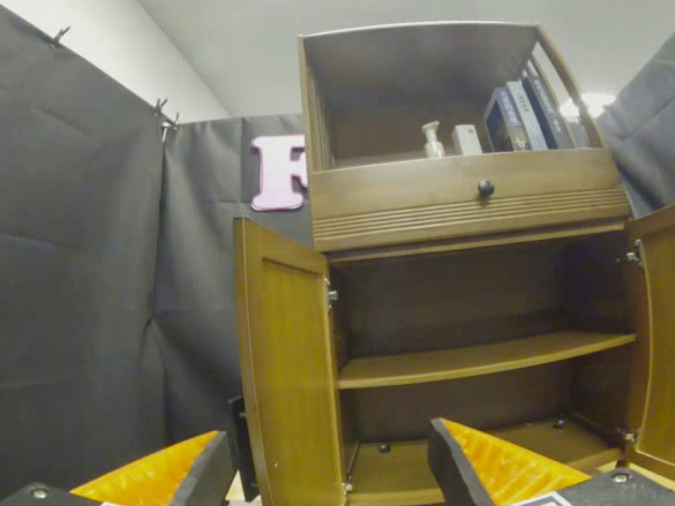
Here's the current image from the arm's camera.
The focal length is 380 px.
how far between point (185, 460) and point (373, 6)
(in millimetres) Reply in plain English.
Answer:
Roughly 2608 millimetres.
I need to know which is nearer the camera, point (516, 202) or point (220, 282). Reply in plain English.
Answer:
Point (516, 202) is the nearer one.
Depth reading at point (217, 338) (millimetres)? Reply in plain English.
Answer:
Roughly 1148 millimetres.
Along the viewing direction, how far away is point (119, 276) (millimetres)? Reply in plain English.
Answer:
Looks like 998 millimetres.
